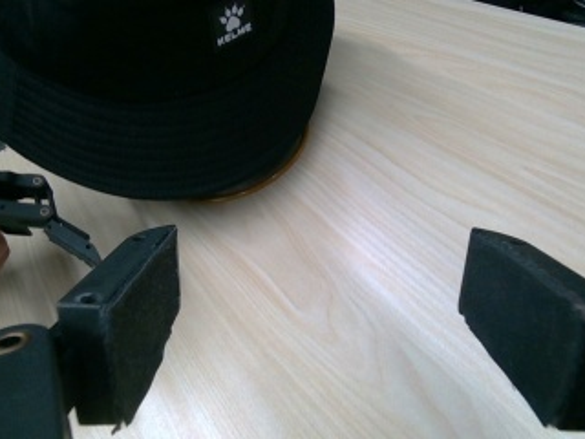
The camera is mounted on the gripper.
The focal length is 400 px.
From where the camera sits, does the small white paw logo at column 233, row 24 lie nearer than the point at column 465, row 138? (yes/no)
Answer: Yes.
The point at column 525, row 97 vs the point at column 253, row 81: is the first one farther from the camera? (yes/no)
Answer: Yes.
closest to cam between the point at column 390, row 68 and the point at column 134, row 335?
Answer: That's the point at column 134, row 335.
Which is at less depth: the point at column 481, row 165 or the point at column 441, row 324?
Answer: Pretty sure it's the point at column 441, row 324.
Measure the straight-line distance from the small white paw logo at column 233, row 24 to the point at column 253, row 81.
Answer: 46 mm
